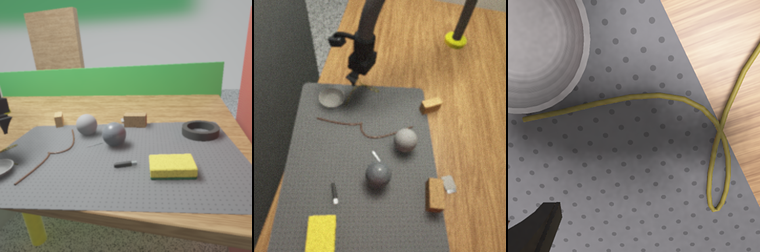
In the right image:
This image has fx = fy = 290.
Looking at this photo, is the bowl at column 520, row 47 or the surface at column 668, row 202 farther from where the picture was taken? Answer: The surface at column 668, row 202.
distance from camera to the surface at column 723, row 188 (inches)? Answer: Approximately 7.3 in.
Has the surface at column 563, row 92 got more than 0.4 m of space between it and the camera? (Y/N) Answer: N.
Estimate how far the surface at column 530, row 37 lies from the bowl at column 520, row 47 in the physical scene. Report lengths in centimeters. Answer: Approximately 0.8 cm.
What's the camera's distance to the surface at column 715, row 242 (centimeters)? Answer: Approximately 20.2 cm.
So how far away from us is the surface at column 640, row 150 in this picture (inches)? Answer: Approximately 7.1 in.
